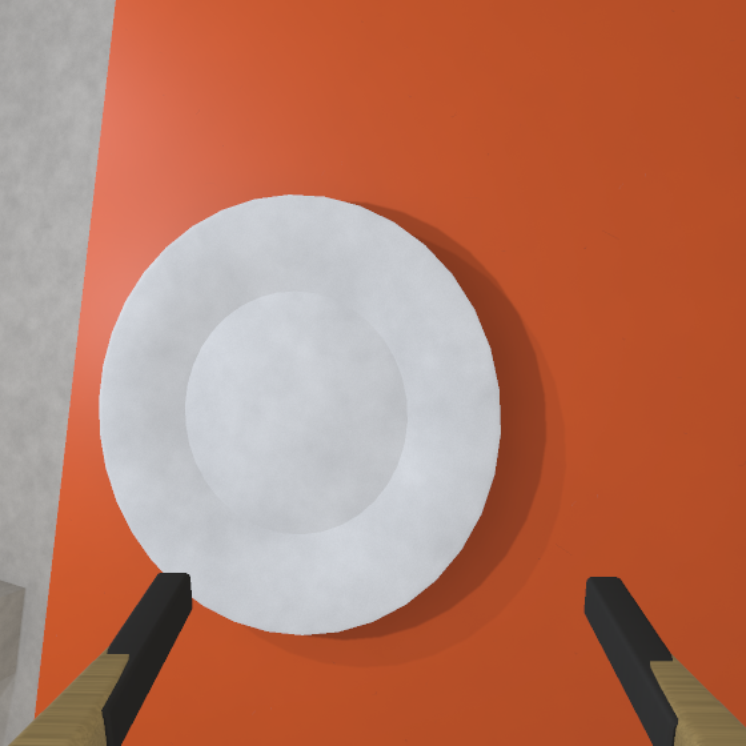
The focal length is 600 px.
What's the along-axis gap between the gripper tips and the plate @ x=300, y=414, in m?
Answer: Roughly 0.250 meters.
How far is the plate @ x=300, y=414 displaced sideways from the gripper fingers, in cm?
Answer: Left: 5.5 centimeters.
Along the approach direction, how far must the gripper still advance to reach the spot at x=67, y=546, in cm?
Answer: Roughly 28.2 centimeters.
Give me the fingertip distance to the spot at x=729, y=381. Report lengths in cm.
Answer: Roughly 26.4 centimeters.
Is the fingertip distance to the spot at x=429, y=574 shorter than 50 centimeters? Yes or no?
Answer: Yes.
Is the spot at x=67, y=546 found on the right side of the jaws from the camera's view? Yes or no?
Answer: No.
